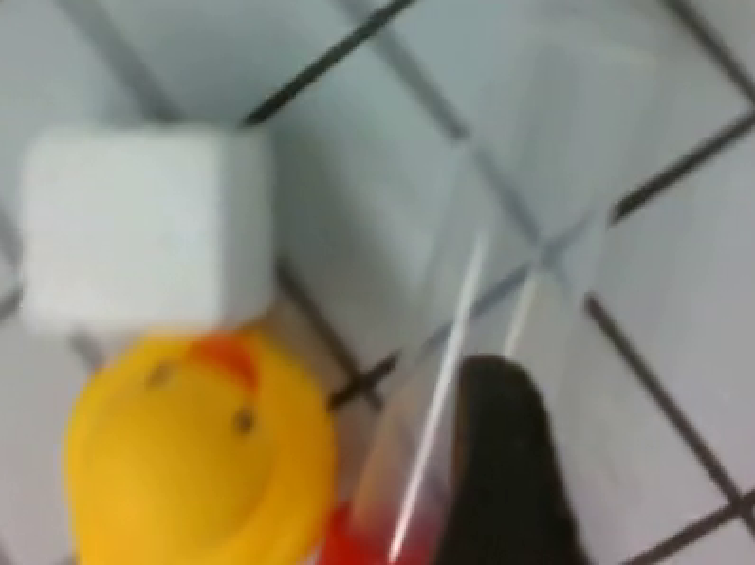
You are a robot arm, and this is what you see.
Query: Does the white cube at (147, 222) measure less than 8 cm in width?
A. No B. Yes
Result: B.
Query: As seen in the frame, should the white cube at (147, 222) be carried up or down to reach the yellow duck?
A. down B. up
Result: A.
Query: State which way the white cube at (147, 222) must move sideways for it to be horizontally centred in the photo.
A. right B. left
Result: A.
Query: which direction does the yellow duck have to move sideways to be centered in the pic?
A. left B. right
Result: B.
